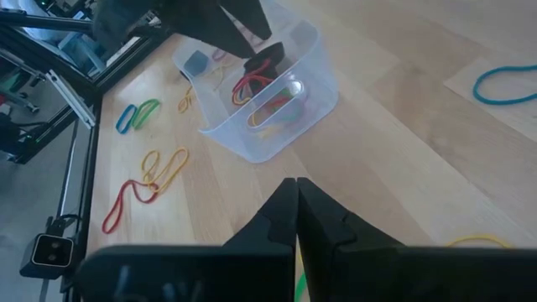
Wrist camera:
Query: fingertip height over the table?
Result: 12.4 cm
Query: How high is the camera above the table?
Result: 21.7 cm
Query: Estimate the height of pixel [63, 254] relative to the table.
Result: 2.2 cm
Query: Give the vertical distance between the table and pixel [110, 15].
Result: 18.2 cm
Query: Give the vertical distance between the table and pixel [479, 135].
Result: 0.0 cm
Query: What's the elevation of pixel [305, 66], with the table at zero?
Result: 7.2 cm
